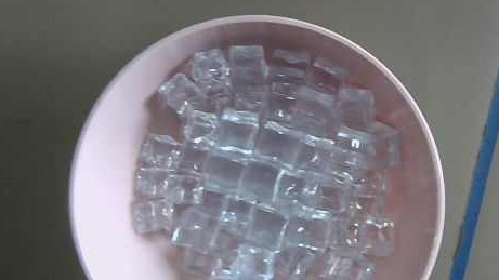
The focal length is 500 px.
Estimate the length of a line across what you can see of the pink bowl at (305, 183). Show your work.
Physical span ≈ 20.1 cm
Opposite edges: (70, 183), (443, 183)
Span in the image = 443 - 70 = 373 px
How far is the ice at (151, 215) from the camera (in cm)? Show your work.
Physical span ≈ 2.4 cm
Opposite edges: (133, 219), (172, 212)
Span in the image = √((172 - 133)² + (219 - 212)²) = 40 px
Depth = focal length × physical span / span in the image = 500 × 2.4 / 40 = 30.0 cm
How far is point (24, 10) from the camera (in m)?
0.365
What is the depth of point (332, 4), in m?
0.354
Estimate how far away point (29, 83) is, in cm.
36.9
